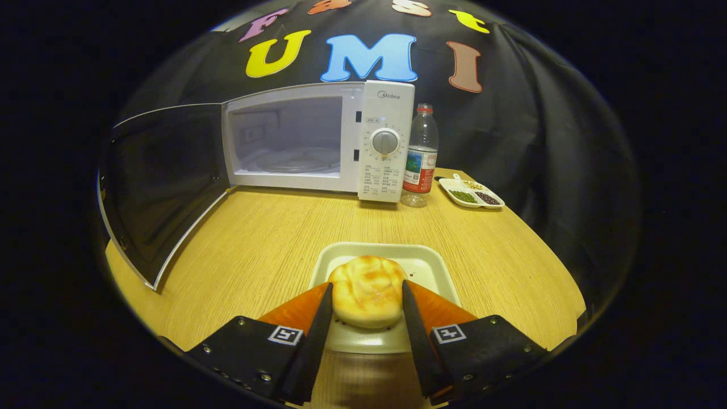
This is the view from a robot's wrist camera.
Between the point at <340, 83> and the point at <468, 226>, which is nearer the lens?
point at <340, 83>
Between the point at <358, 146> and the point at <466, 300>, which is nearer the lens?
point at <466, 300>
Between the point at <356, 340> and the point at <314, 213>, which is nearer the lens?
point at <356, 340>
